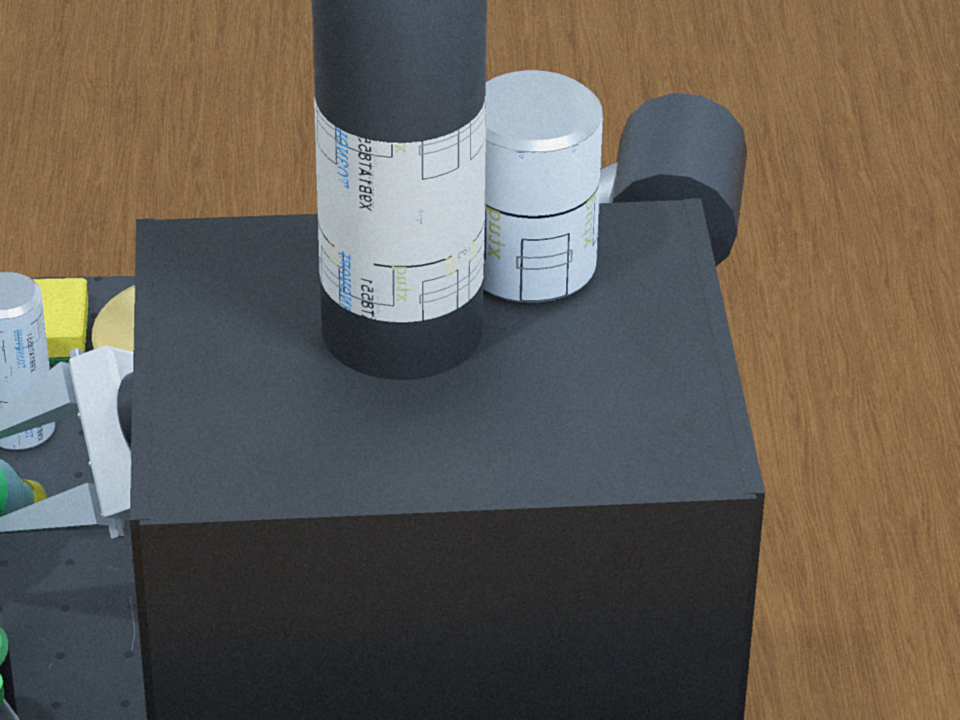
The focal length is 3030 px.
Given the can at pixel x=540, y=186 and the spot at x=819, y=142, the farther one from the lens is the spot at x=819, y=142.
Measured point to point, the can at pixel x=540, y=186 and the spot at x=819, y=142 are 2.55 m apart.
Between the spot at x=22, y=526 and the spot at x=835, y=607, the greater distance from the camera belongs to the spot at x=835, y=607.
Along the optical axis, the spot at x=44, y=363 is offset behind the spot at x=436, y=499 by 0.69 m.
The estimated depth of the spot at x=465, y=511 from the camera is 1.54 m.
